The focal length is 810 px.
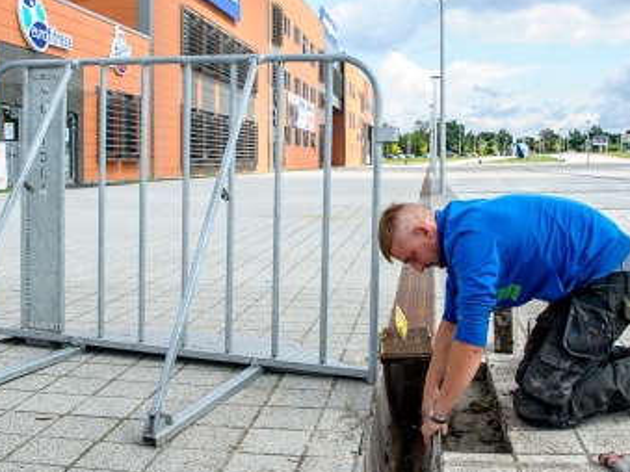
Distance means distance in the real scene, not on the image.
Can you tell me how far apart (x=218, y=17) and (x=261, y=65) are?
38477mm

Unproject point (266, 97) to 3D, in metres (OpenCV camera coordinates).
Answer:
(-0.61, -1.75, 10.22)

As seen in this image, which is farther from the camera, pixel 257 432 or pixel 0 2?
pixel 0 2

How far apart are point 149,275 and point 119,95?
7.72 feet

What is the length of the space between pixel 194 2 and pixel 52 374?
35267mm

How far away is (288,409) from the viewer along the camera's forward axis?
3.76 metres

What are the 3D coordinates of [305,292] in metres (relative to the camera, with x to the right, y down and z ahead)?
(-0.08, 0.48, 6.96)

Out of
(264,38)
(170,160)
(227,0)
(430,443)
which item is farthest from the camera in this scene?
(264,38)

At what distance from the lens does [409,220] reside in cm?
309

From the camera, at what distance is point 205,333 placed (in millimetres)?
5118

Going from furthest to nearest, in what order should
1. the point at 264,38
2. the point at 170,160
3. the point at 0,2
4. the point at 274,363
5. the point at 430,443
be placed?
1. the point at 264,38
2. the point at 170,160
3. the point at 0,2
4. the point at 274,363
5. the point at 430,443

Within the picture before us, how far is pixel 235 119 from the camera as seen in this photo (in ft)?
14.1

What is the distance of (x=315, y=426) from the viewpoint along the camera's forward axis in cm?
351

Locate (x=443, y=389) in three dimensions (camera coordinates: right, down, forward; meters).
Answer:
(0.48, 0.57, 3.05)

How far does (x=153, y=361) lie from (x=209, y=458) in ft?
5.23

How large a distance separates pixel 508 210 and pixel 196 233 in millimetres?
9072

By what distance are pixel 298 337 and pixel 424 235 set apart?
2.30 meters

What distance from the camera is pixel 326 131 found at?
4392 millimetres

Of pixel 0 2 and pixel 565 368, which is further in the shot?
pixel 0 2

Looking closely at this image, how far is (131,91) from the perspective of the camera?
263 inches

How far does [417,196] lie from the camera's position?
20879 millimetres

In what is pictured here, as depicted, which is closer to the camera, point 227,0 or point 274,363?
point 274,363

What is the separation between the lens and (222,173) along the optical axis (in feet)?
13.4
